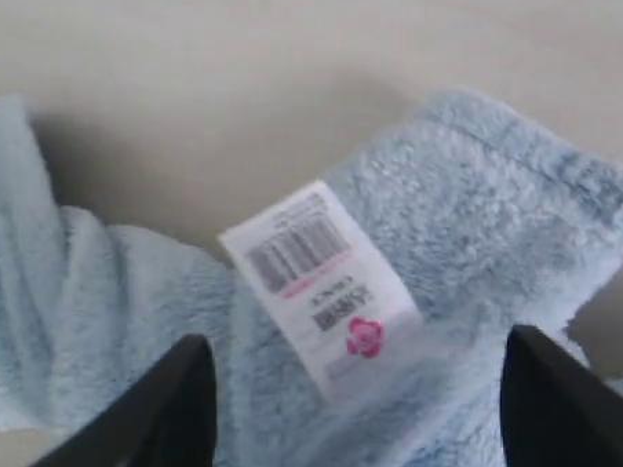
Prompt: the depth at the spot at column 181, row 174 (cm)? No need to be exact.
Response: 28

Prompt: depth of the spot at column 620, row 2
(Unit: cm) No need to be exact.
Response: 20

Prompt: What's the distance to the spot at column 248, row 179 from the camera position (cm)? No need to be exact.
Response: 26

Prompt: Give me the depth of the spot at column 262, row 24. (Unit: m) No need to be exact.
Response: 0.26

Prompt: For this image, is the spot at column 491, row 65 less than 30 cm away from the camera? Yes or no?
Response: Yes

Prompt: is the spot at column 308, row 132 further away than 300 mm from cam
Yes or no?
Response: No

